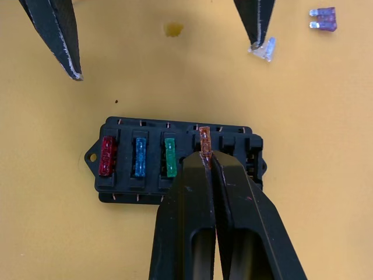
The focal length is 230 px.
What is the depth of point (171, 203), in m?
0.07
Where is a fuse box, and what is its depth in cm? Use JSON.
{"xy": [155, 159], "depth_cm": 12.3}
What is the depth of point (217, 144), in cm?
12.9
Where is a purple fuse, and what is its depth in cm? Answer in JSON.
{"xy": [324, 18], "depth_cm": 17.2}
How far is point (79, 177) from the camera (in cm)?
13.9
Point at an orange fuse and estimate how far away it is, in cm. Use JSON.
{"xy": [204, 138], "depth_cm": 11.3}
